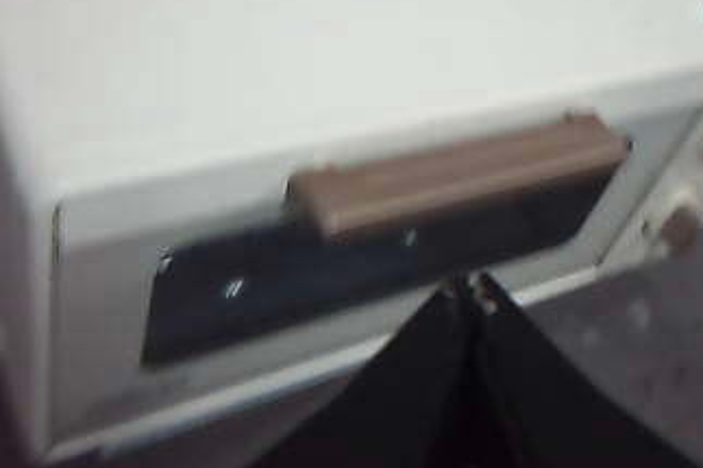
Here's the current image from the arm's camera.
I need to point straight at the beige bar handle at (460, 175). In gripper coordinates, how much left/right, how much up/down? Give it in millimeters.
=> 4 millimeters to the left / 77 millimeters down
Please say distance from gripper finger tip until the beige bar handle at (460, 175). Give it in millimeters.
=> about 235 millimeters
